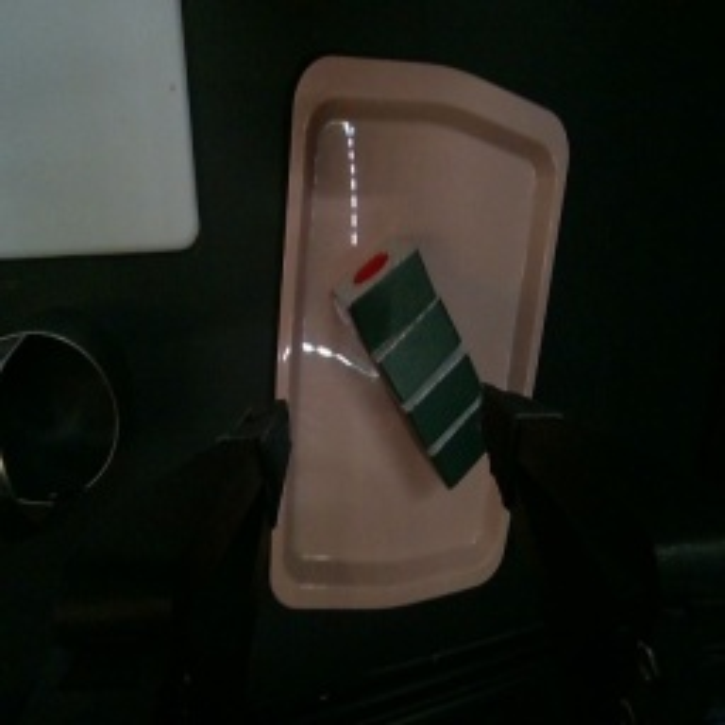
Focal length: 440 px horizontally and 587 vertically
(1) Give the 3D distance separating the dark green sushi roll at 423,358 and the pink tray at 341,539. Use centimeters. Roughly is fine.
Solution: Best guess: 10 centimeters.
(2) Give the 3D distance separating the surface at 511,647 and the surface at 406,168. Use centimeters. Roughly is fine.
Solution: Best guess: 27 centimeters.
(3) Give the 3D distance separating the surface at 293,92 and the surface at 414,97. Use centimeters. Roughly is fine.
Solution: Best guess: 6 centimeters.
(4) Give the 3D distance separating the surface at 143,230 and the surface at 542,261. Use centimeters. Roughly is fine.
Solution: Best guess: 21 centimeters.
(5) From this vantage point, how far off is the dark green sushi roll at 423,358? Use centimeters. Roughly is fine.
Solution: Roughly 22 centimeters from the viewpoint.
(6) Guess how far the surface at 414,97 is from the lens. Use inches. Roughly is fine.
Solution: Roughly 8 inches from the viewpoint.
